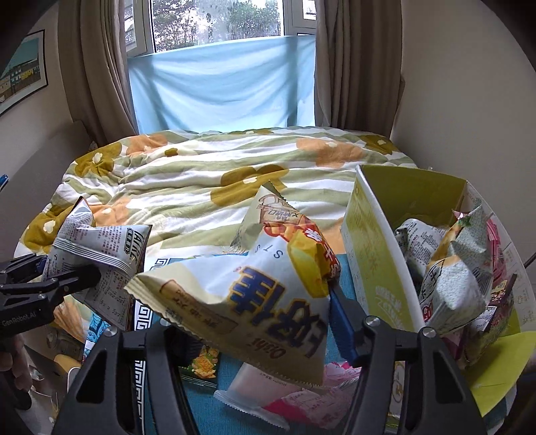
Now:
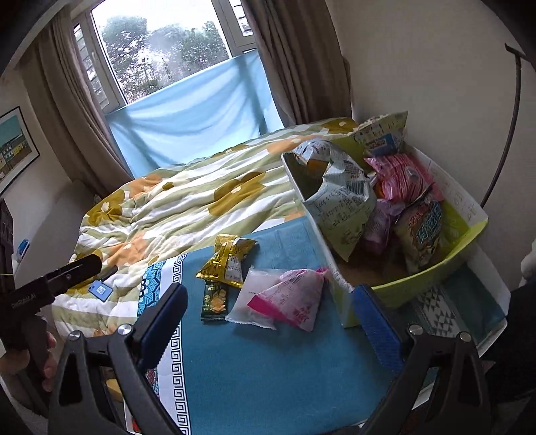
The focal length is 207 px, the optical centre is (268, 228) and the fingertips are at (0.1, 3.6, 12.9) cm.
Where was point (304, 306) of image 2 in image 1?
[339, 410]
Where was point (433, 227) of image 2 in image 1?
[500, 329]
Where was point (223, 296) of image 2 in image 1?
[214, 357]
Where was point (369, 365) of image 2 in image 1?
out of view
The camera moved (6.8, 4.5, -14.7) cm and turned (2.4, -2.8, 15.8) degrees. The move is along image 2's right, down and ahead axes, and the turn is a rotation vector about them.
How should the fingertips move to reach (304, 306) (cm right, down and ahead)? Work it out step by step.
In image 1: (339, 410)
Lens distortion: too large to triangulate
Depth by eye ≈ 25.8 cm
Right of the camera ≈ 4.8 cm
Down from the camera ≈ 10.4 cm
Offset = (right, down, depth) - fingertips = (4.8, 10.4, 25.8) - (0.1, 3.6, 12.9) = (4.7, 6.8, 12.9) cm
Between the fingers? no
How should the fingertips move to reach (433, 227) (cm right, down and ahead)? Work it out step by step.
In image 1: (500, 329)
Lens distortion: too large to triangulate
Depth by eye ≈ 21.9 cm
Right of the camera ≈ 22.8 cm
Down from the camera ≈ -0.2 cm
Offset = (right, down, depth) - fingertips = (22.8, -0.2, 21.9) - (0.1, 3.6, 12.9) = (22.7, -3.8, 9.0) cm
Between the fingers? no
